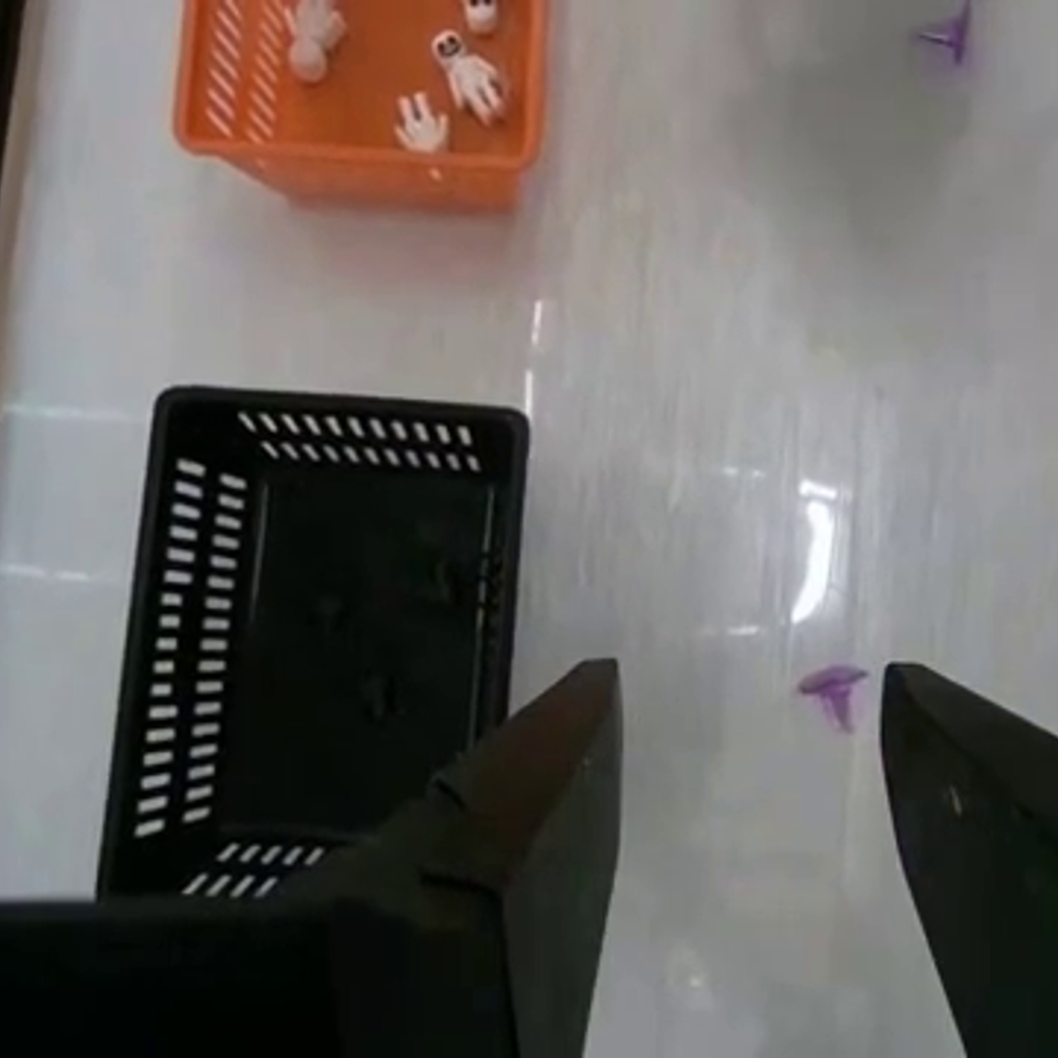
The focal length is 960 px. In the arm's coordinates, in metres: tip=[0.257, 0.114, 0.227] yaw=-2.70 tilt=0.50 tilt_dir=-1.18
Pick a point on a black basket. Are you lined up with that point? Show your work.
Black basket: pixel (324, 648)
Spot straight below the gripper: (684, 689)
Gap right in the image ≈ -0.125 m
Gap up in the image ≈ 0.015 m
Image right, in the arm's axes = (cos(yaw), sin(yaw)) = (cos(-2.70), sin(-2.70)) = (-0.904, -0.427)
Image up, in the arm's axes = (-sin(yaw), cos(yaw)) = (0.427, -0.904)
Move = gap right * image right + gap up * image up = -0.125 * (-0.904, -0.427) + 0.015 * (0.427, -0.904) = (0.119, 0.040) m
Goal = tip + move = (0.257, 0.114) + (0.119, 0.040) = (0.376, 0.154) m
Distance to move = sqrt(0.119^2 + 0.040^2) = 0.126 m
Lined up (within 0.02 m)? 0.126 >= 0.02, so no
